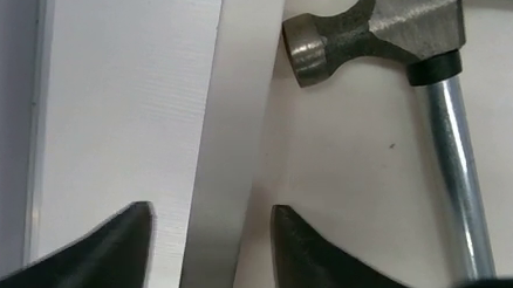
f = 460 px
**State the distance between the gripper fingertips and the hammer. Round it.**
Around 8 centimetres

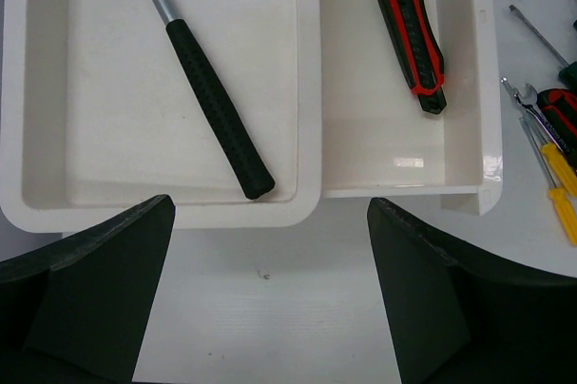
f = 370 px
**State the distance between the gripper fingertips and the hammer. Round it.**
Around 8 centimetres

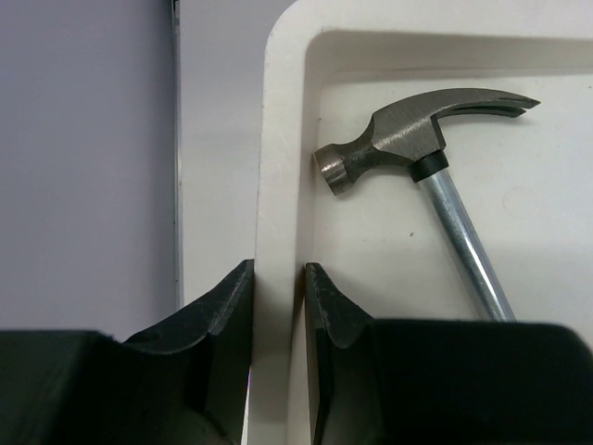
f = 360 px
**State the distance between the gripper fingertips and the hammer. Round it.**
Around 7 centimetres

